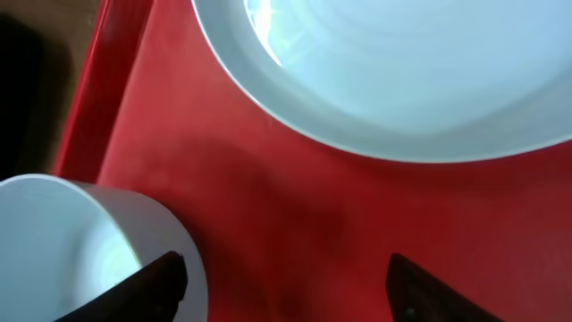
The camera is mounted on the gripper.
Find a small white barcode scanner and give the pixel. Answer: Not in this picture
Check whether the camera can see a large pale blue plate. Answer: Yes
